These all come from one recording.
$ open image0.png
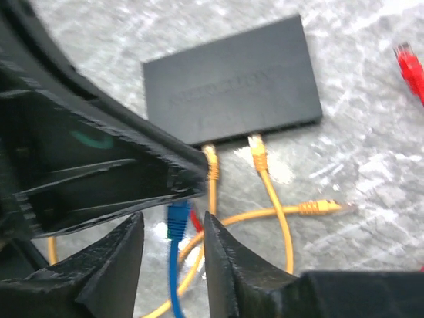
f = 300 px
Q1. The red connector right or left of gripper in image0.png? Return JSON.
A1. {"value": "right"}

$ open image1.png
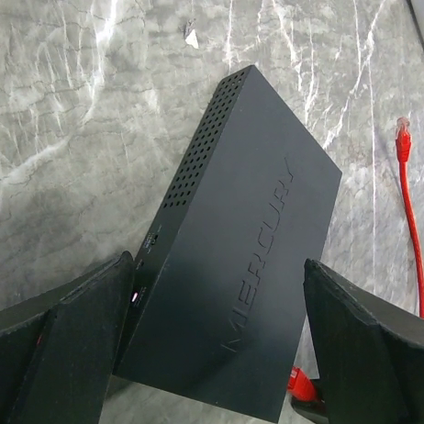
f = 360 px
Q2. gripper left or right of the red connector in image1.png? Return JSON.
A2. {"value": "left"}

